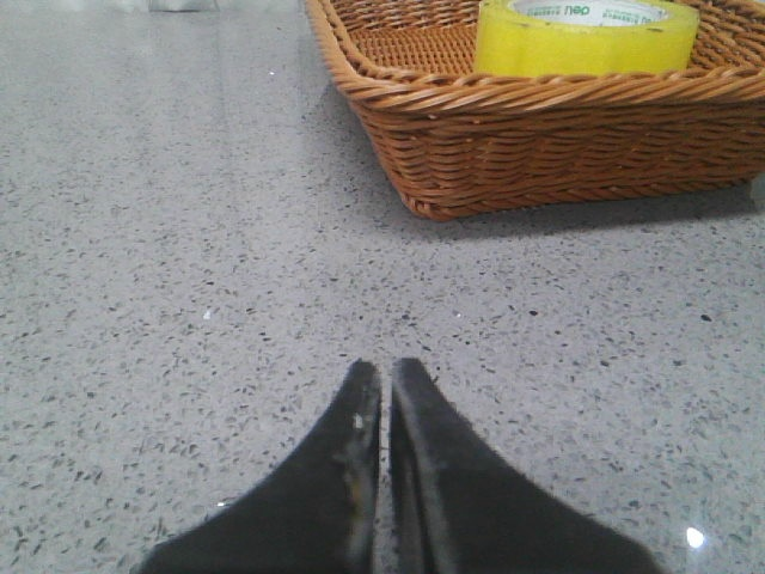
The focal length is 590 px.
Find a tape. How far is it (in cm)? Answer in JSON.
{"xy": [527, 36], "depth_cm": 28.1}
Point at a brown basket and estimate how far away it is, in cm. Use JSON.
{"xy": [466, 142], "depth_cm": 22.1}
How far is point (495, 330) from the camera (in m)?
0.200
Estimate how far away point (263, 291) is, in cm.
21.7
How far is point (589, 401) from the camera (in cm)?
17.5
